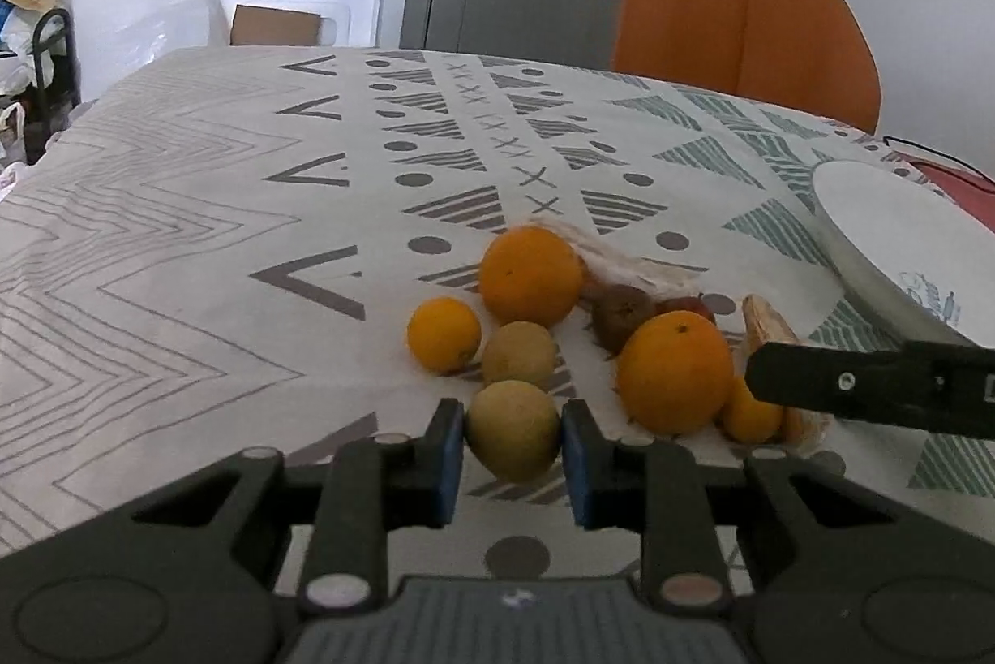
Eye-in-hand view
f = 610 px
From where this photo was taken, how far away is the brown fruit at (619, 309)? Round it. Around 0.22 metres
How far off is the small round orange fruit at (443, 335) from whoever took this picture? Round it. Around 0.20 metres
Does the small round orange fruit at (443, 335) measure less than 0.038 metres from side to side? Yes
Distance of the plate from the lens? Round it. Around 0.33 metres
